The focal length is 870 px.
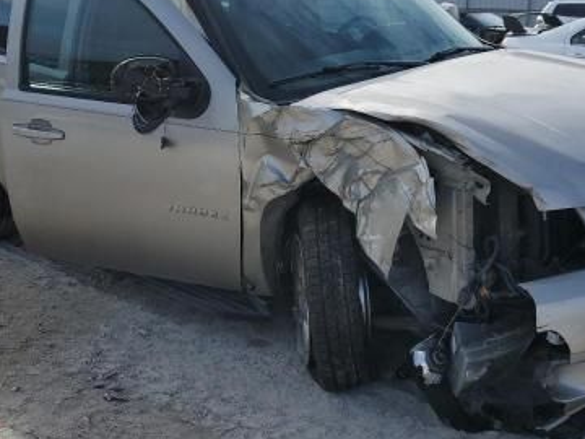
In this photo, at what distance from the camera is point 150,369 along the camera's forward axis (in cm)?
415

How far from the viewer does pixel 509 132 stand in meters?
3.18

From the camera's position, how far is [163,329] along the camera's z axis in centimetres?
456

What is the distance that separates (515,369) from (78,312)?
2.53 meters

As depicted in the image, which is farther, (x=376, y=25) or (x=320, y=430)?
(x=376, y=25)

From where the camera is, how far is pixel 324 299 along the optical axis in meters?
3.55

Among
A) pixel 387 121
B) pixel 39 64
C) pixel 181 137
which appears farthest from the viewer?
pixel 39 64

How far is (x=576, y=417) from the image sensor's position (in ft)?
11.5

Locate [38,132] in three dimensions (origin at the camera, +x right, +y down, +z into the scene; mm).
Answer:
(-1337, -458, 4549)

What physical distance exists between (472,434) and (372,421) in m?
0.40

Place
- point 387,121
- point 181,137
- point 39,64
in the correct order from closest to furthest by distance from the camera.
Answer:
point 387,121 → point 181,137 → point 39,64

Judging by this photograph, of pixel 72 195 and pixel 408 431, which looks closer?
pixel 408 431

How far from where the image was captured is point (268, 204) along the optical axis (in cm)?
373

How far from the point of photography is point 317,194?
368 cm

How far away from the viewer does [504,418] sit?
3.34 metres

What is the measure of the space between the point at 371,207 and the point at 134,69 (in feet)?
4.23

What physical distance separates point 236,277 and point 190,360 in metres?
0.51

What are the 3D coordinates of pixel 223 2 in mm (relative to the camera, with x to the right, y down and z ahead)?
(-328, -1028, 4067)

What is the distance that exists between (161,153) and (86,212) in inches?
27.4

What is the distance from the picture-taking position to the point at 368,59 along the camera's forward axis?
13.6ft

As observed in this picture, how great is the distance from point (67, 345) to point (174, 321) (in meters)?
0.57

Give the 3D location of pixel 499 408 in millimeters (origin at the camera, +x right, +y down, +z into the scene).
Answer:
(785, 716, 3312)
